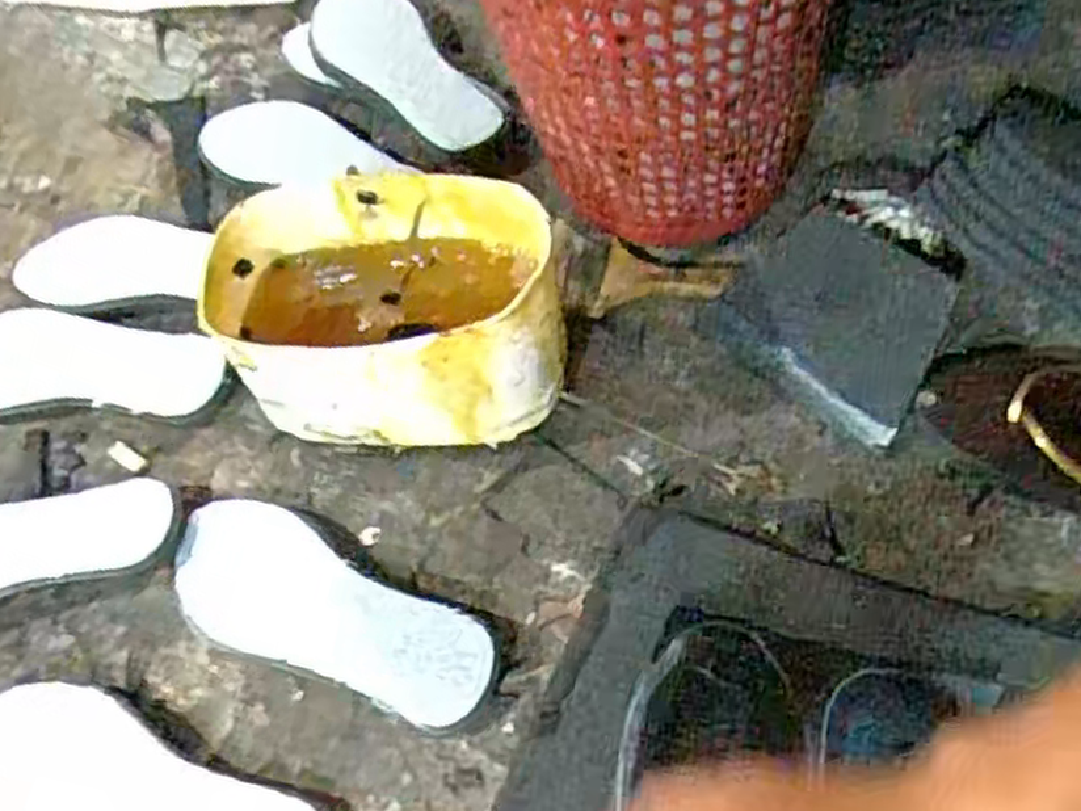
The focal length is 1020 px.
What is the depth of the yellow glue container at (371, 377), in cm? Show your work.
Endpoints: (197, 317), (566, 317)
Physical span ≈ 23.1 cm
Span in pixels = 566 − 197 = 369 px
Distance from the camera = focal length × physical span / span in pixels = 1020 × 23.1 / 369 = 63.9 cm
